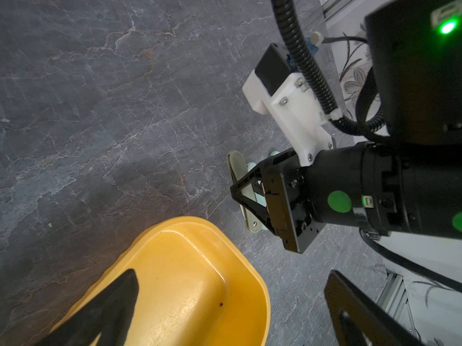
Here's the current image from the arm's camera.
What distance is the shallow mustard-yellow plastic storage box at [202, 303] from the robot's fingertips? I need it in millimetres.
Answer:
Approx. 165 millimetres.
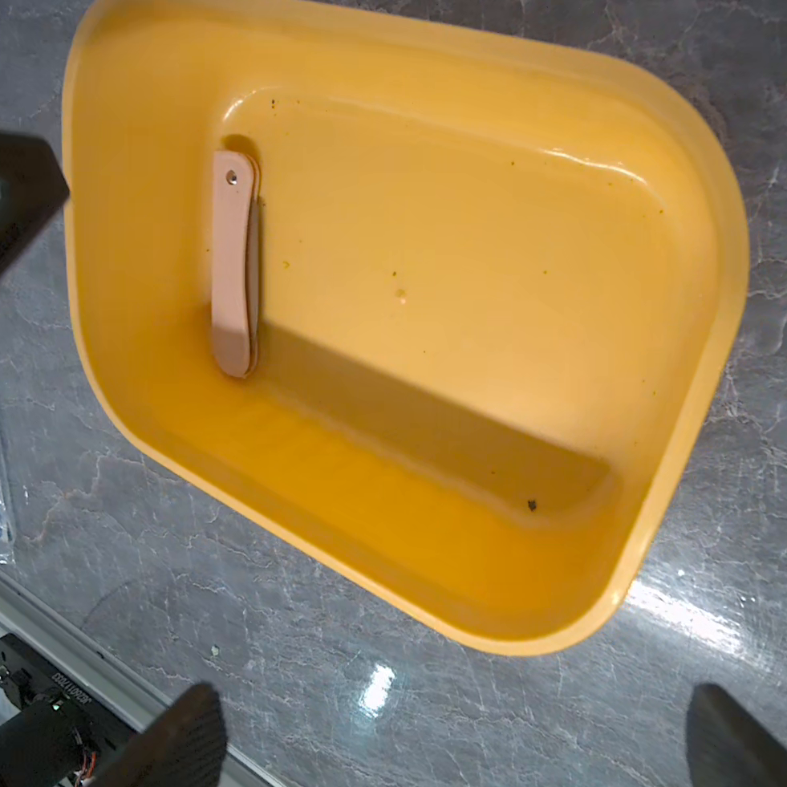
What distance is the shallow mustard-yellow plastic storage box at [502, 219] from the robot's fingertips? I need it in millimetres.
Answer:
Approx. 161 millimetres.
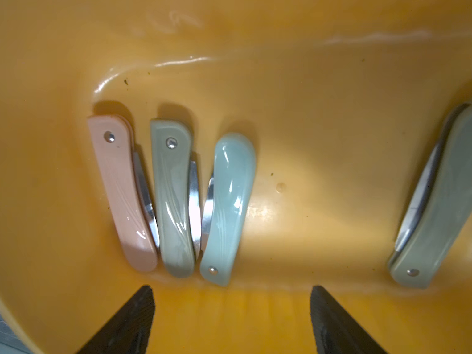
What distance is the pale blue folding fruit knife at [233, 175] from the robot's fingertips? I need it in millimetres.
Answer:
Approx. 57 millimetres.
